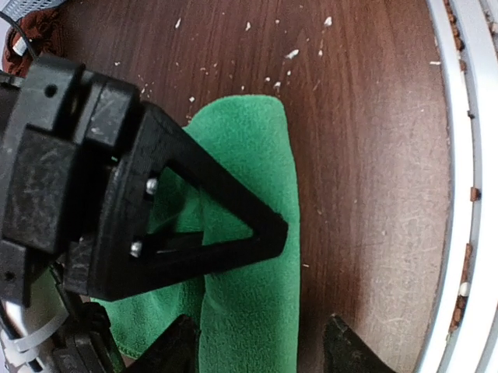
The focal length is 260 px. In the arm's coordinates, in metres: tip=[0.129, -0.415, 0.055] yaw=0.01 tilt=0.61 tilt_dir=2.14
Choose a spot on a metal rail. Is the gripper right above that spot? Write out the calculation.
Metal rail: pixel (459, 195)
Going straight down, the gripper lands at: (274, 312)
Gap right in the image ≈ 0.094 m
Gap up in the image ≈ 0.053 m
Image right, in the arm's axes = (cos(yaw), sin(yaw)) = (cos(0.01), sin(0.01)) = (1.000, 0.010)
Image up, in the arm's axes = (-sin(yaw), cos(yaw)) = (-0.010, 1.000)
Move = gap right × image right + gap up × image up = 0.094 × (1.000, 0.010) + 0.053 × (-0.010, 1.000) = (0.093, 0.054) m
New position = tip + move = (0.129, -0.415) + (0.093, 0.054) = (0.222, -0.361) m
Length of the move = √(0.093² + 0.054²) = 0.108 m
Lined up (within 0.02 m)? 0.108 ≥ 0.02, so no
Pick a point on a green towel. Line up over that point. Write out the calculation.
Green towel: pixel (257, 155)
Going straight down, the gripper lands at: (274, 312)
Gap right in the image ≈ -0.009 m
Gap up in the image ≈ 0.073 m
Image right, in the arm's axes = (cos(yaw), sin(yaw)) = (cos(0.01), sin(0.01)) = (1.000, 0.010)
Image up, in the arm's axes = (-sin(yaw), cos(yaw)) = (-0.010, 1.000)
Move = gap right × image right + gap up × image up = -0.009 × (1.000, 0.010) + 0.073 × (-0.010, 1.000) = (-0.010, 0.073) m
New position = tip + move = (0.129, -0.415) + (-0.010, 0.073) = (0.119, -0.342) m
Length of the move = √((-0.010)² + 0.073²) = 0.074 m
Lined up already (within 0.02 m)? 0.074 ≥ 0.02, so no
